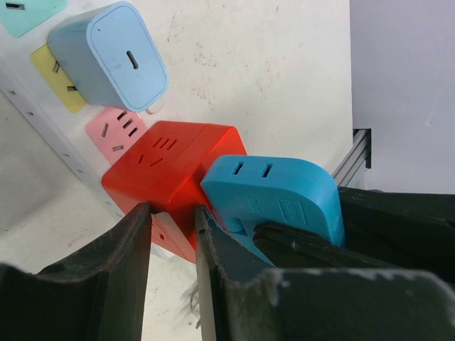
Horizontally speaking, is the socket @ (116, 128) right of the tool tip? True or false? False
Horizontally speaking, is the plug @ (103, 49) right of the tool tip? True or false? False
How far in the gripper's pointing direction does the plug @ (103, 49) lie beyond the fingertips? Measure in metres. Close to 0.032 metres.
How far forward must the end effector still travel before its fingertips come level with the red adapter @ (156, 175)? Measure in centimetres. About 1.5 centimetres.
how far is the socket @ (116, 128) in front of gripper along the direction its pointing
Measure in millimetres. Around 50 millimetres forward.
